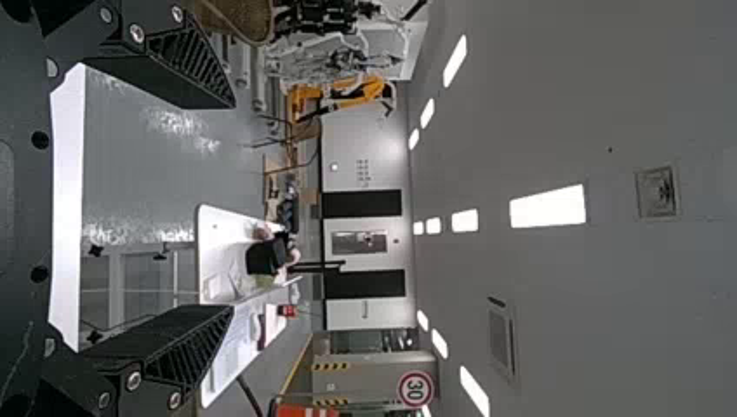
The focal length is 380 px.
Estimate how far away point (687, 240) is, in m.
1.76
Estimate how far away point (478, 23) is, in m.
4.45
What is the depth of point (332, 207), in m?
7.92
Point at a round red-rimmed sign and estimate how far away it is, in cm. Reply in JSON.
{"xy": [416, 390], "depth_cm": 488.9}
